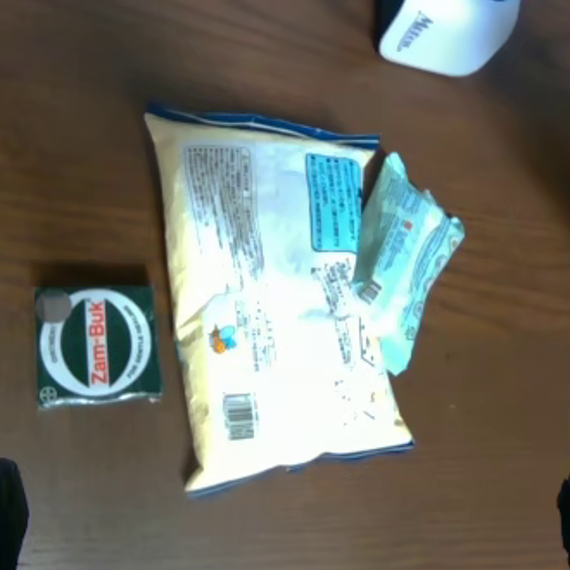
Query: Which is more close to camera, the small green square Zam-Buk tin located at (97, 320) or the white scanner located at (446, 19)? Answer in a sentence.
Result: Out of the small green square Zam-Buk tin located at (97, 320) and the white scanner located at (446, 19), closest to the camera is the small green square Zam-Buk tin.
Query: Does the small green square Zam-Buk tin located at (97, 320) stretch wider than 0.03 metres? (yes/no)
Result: yes
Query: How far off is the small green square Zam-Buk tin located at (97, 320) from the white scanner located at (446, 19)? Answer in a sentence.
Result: The white scanner located at (446, 19) and the small green square Zam-Buk tin located at (97, 320) sit about 30.2 centimetres from each other.
